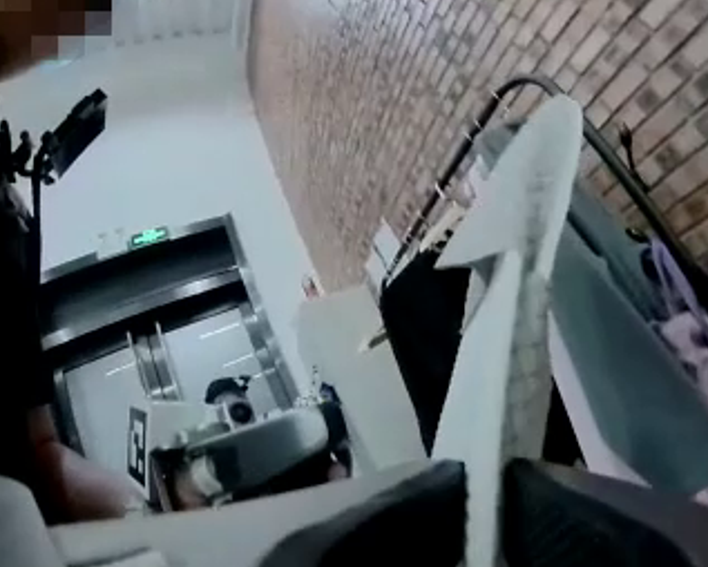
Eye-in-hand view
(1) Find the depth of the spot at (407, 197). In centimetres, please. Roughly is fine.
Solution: 143 centimetres
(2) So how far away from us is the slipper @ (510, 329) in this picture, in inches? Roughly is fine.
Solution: 4 inches
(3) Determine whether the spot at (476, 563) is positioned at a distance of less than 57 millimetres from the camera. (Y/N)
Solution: N
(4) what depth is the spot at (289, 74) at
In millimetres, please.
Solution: 2504 millimetres
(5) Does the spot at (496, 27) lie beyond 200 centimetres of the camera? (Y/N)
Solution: N
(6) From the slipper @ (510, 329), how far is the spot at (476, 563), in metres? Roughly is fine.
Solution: 0.08 metres
